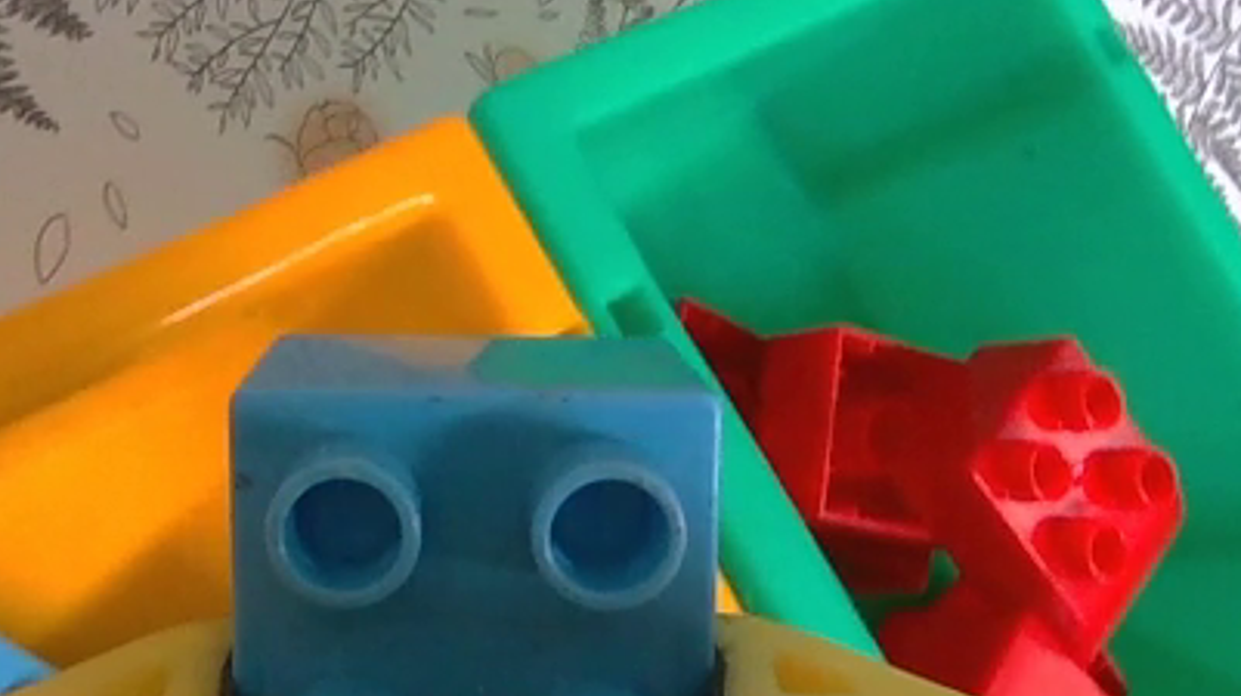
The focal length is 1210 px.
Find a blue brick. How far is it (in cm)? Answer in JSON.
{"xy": [471, 644], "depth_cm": 7.8}
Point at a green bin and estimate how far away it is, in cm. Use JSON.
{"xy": [929, 119], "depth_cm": 22.8}
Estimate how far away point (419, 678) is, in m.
0.078
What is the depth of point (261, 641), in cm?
7.8
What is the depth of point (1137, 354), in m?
0.213
